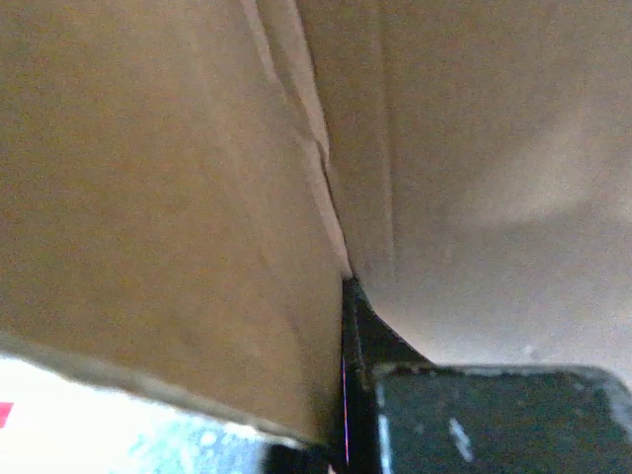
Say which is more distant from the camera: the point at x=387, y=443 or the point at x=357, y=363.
The point at x=357, y=363.

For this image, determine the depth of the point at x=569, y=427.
29 mm.

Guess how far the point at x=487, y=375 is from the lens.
33 mm.

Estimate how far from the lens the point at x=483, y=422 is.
30 mm.

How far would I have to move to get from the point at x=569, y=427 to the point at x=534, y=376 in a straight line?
4 mm.

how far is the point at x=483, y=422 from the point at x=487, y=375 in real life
4 mm.

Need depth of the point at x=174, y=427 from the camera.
32 mm.

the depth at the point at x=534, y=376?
32 mm.

